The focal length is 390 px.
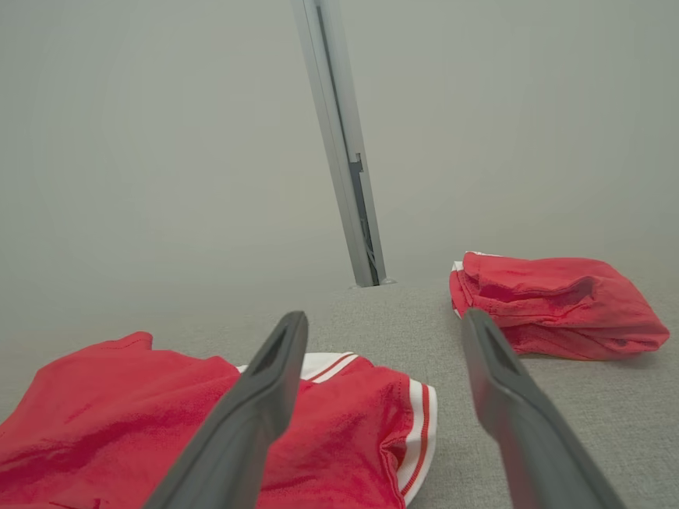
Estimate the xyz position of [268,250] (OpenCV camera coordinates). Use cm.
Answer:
(-14.4, -0.8, 81.3)

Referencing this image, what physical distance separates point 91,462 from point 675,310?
0.488 meters

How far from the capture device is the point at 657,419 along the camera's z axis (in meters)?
0.219

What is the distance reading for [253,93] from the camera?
70.2 cm

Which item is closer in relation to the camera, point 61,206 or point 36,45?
point 36,45

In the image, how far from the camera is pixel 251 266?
0.833 metres

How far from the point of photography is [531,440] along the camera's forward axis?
0.062 m

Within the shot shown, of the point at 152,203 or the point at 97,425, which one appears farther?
the point at 152,203

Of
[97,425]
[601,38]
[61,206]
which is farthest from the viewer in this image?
[61,206]

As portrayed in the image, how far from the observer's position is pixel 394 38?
64.4 centimetres

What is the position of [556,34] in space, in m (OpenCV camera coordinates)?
(0.358, -0.366, 0.600)

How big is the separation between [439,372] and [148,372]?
24.5 cm

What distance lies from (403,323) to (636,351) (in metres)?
0.199

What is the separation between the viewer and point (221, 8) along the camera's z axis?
2.155ft

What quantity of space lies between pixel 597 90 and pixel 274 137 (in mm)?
577

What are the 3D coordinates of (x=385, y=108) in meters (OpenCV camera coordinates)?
(0.083, -0.262, 0.690)

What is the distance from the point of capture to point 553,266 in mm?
348

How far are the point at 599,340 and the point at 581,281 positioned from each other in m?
0.047

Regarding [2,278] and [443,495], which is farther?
[2,278]

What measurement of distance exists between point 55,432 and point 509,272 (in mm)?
379

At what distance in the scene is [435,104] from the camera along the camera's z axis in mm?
673

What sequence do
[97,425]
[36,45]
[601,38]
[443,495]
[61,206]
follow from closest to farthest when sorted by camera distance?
1. [443,495]
2. [97,425]
3. [601,38]
4. [36,45]
5. [61,206]

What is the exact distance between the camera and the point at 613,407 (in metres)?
0.235
